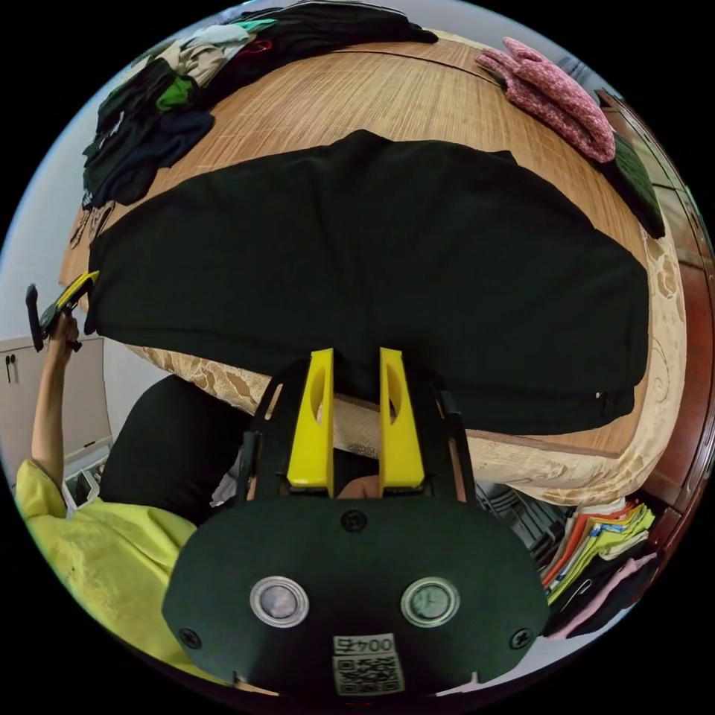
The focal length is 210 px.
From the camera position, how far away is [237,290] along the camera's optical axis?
0.140 m

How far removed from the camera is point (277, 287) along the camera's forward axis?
0.133 meters

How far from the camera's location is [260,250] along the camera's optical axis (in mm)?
127

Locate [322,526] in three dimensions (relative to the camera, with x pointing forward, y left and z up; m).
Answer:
(0.043, 0.008, -0.041)

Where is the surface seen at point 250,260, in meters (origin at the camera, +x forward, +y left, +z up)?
(0.130, 0.075, 0.075)

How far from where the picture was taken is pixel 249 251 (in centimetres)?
12.7

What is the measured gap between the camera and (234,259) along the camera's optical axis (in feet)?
0.432

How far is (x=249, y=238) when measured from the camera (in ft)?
0.411

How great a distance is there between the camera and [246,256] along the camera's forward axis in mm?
129

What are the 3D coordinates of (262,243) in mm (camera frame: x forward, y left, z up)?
(125, 65, 85)

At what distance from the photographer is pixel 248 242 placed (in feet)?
0.412

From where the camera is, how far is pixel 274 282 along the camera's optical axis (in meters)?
0.132
